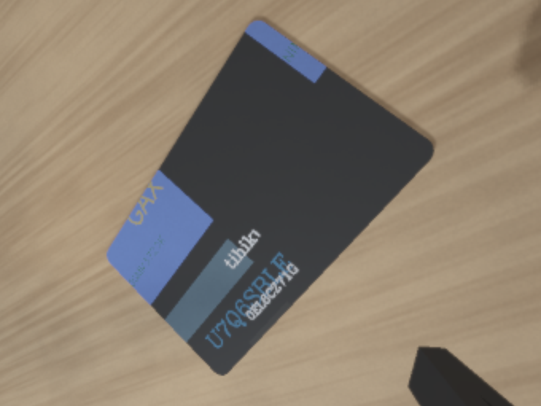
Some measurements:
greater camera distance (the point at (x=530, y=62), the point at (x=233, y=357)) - the point at (x=233, y=357)
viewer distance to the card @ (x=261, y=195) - 0.13 m
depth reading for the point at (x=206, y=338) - 0.14 m
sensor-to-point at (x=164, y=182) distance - 0.14 m
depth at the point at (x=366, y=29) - 0.12 m
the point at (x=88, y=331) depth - 0.16 m
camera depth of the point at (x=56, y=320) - 0.16 m
